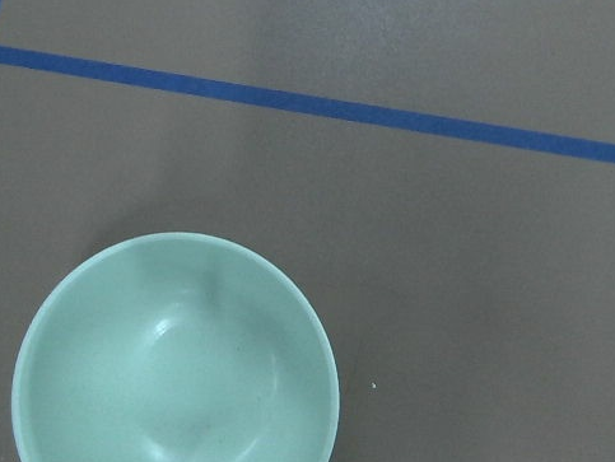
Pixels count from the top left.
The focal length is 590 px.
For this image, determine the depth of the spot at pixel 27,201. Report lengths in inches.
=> ~12.0 in.
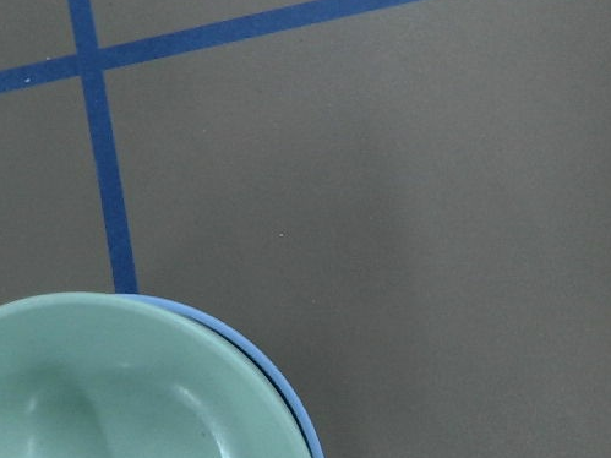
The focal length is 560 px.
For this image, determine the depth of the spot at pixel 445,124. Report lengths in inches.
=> ~9.4 in.
